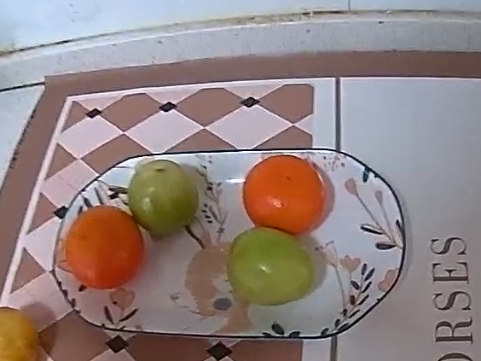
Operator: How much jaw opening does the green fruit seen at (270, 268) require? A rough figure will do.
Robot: 2 inches
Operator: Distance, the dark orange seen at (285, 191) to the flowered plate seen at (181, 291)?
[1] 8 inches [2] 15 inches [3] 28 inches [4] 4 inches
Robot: 4
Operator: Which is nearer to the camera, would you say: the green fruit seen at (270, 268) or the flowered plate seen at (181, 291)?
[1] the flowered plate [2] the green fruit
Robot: 2
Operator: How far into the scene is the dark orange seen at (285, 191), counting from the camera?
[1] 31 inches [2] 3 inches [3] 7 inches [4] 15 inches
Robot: 4
